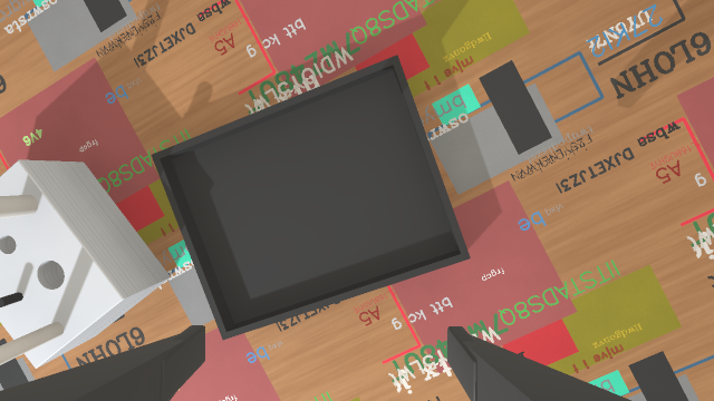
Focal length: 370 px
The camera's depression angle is 83°.
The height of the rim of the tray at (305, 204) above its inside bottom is 1.1 centimetres.
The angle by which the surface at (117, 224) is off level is 90°.
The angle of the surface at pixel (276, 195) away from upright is 90°.
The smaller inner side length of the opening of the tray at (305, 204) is 10.4 centimetres.
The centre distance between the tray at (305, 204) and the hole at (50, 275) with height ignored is 13.2 centimetres.
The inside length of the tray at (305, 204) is 13.7 centimetres.
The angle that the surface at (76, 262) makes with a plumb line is 90°.
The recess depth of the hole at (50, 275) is 1.1 centimetres.
